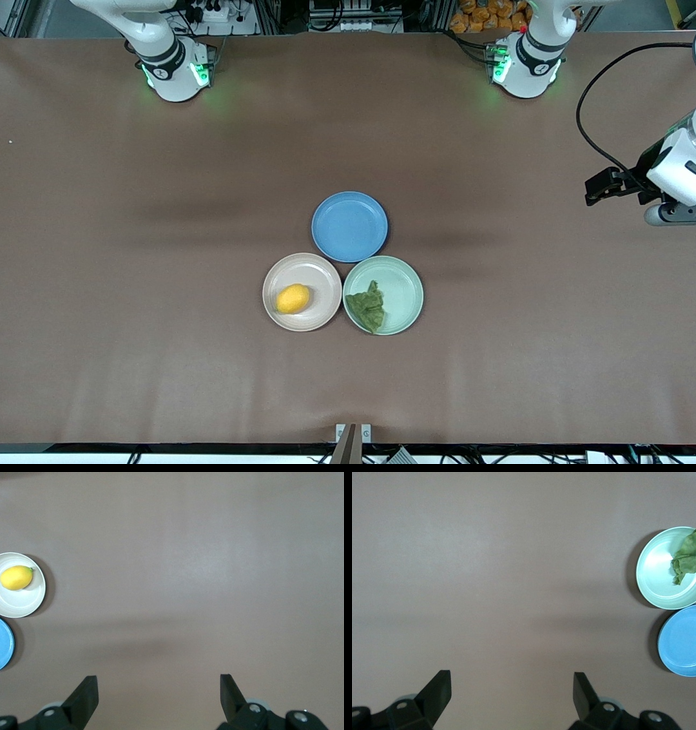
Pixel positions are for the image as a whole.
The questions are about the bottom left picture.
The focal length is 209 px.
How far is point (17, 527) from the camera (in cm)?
63.5
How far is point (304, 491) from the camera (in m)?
0.606
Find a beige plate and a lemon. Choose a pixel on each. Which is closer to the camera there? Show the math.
Beige plate: at (24, 607), depth ≈ 64.8 cm
Lemon: at (16, 577), depth ≈ 58.7 cm
Comparison: 58.7 < 64.8
Closer: lemon
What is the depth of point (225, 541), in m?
0.623
